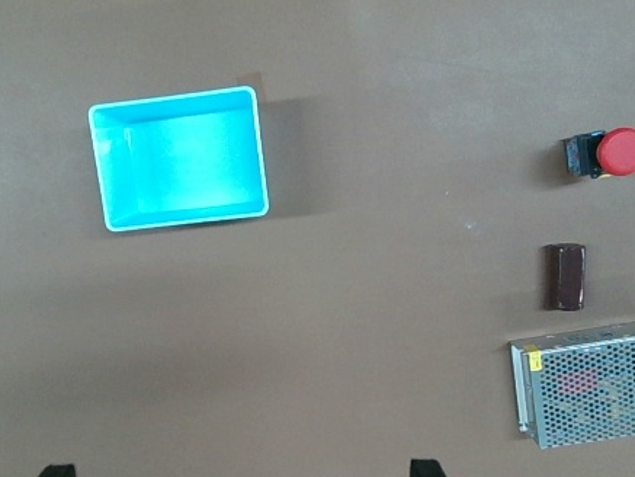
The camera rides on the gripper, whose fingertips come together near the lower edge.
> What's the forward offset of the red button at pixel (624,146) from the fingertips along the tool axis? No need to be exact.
30 cm.
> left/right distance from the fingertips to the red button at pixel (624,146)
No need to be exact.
29 cm to the right.
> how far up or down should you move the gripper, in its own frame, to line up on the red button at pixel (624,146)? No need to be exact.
13 cm up.
